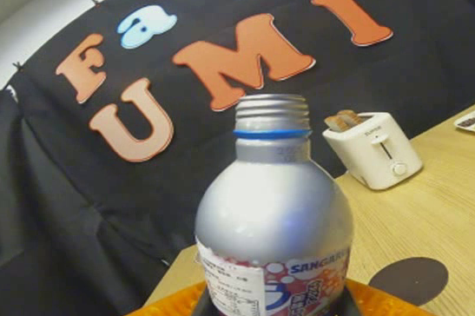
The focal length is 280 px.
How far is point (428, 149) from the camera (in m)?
0.547
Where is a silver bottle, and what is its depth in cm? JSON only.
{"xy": [273, 221], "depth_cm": 8.7}
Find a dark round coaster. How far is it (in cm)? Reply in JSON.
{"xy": [412, 278], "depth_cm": 27.6}
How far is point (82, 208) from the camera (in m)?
0.908
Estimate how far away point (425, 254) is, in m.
0.297
